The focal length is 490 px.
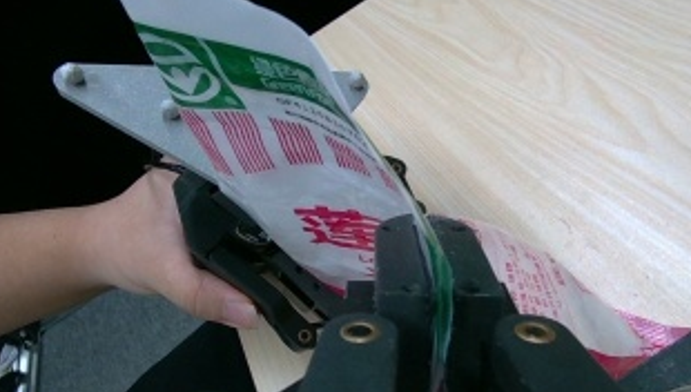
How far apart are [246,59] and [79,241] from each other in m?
0.19

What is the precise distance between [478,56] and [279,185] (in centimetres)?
25.6

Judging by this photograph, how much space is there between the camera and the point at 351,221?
136mm

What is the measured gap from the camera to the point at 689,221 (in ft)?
0.69

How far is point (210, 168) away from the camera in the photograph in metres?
0.14

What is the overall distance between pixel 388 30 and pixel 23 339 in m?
1.45

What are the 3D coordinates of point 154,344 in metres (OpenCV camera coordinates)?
(-0.471, 0.369, 1.214)

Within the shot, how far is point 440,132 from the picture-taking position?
31.3 centimetres

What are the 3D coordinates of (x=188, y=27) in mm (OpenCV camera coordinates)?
(-34, -37, 111)

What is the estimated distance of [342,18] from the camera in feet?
1.50

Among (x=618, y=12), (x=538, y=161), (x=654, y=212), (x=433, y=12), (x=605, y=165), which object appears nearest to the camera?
(x=654, y=212)

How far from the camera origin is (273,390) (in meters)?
0.25

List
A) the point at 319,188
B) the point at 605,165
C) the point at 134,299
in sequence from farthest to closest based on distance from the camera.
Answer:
the point at 134,299
the point at 605,165
the point at 319,188

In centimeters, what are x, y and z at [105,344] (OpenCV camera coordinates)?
(-62.5, 39.0, 128.6)

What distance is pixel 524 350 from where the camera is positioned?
65 mm

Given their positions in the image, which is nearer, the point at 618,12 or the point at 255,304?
the point at 255,304

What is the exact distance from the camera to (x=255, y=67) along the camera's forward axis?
117 mm

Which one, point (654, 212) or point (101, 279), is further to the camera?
point (101, 279)

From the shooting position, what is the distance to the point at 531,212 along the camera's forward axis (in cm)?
24.7

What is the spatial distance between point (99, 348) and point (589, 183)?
1357mm

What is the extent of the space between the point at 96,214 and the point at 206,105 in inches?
6.46

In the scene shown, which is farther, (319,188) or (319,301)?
(319,301)

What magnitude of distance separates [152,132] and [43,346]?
152.7 cm
